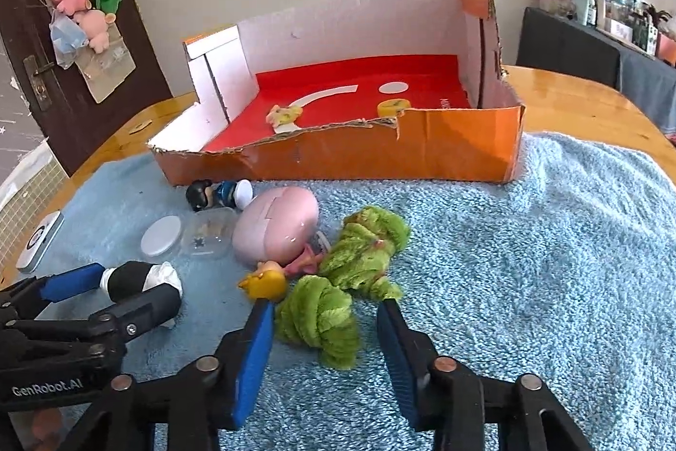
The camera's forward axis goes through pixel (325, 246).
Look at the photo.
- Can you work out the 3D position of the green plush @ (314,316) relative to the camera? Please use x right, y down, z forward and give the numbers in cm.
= (-0.4, 3.3, 11.1)
